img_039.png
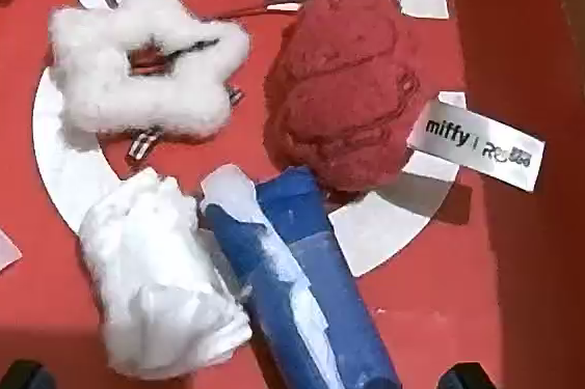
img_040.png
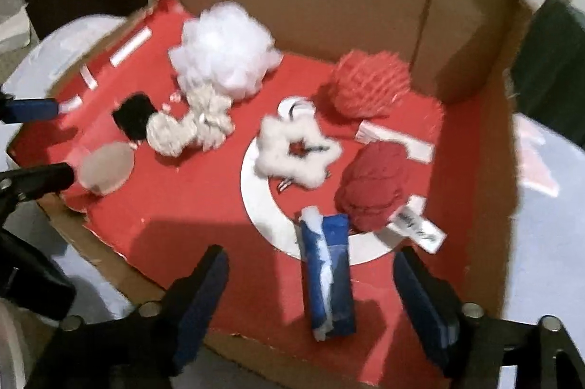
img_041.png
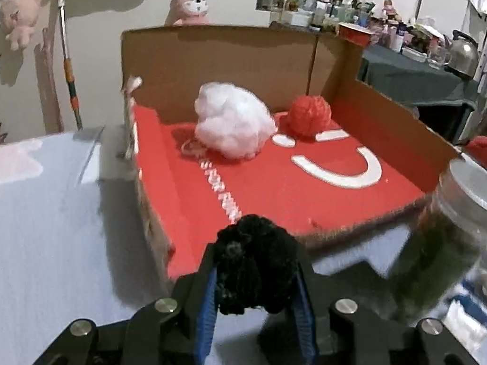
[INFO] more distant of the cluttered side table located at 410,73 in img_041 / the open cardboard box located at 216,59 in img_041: The cluttered side table
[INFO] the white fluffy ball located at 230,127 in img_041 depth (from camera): 30.9cm
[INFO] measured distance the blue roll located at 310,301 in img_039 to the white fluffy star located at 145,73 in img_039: 9.3cm
